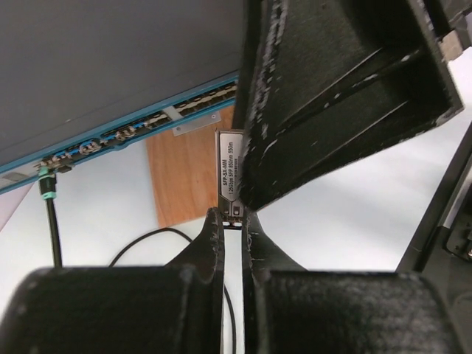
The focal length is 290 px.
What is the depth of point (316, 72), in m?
0.099
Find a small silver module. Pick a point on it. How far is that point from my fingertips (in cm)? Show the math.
Where the fingertips would meet: at (234, 213), depth ≈ 14.9 cm
Small silver module: at (228, 139), depth ≈ 11.8 cm
Ahead = object depth - fingertip depth = 11.8 - 14.9 = -3.1 cm
Right of the fingertips ≈ -0.2 cm
Down from the fingertips ≈ -3.4 cm
Straight-line distance = sqrt(ahead^2 + right^2 + down^2) = sqrt((-3.1)^2 + (-0.2)^2 + (-3.4)^2) = 4.6 cm
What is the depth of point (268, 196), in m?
0.117
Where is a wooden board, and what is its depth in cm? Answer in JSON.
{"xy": [182, 166], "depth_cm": 55.6}
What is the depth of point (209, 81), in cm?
23.4
